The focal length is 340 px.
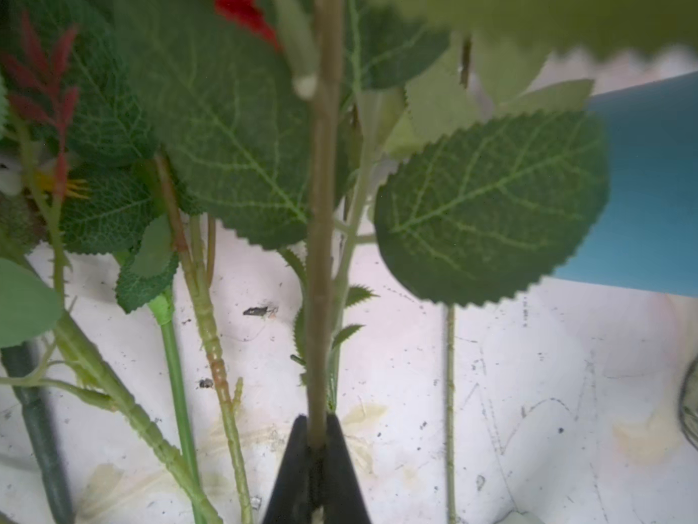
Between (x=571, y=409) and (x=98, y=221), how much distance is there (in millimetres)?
319

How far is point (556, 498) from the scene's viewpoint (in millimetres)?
278

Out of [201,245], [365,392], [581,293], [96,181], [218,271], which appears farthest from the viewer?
[581,293]

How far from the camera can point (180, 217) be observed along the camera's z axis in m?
0.12

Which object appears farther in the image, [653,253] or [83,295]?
[653,253]

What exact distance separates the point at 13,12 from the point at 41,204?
48 millimetres

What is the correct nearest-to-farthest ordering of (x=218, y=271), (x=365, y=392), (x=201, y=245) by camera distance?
(x=201, y=245) < (x=218, y=271) < (x=365, y=392)

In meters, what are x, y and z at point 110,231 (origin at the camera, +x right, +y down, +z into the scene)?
(-0.085, -0.010, 0.112)

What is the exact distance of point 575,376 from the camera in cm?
26.8

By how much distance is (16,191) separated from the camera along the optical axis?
88 millimetres

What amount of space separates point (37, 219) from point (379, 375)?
167 mm

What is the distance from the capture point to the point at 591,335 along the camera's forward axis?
270 millimetres

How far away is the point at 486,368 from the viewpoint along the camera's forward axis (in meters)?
0.23

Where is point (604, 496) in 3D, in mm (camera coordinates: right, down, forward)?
(202, 175, 303)

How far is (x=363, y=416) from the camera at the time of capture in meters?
0.20

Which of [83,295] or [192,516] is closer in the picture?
[83,295]

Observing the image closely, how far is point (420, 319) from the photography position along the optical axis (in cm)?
20.3

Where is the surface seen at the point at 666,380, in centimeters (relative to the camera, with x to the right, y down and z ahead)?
(26.5, 9.2, 32.0)

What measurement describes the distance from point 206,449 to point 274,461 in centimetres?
3.5

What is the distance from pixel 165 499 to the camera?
15.5 centimetres

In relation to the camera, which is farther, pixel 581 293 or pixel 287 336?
pixel 581 293

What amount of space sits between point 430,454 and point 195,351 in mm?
155

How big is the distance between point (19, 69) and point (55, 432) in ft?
0.43
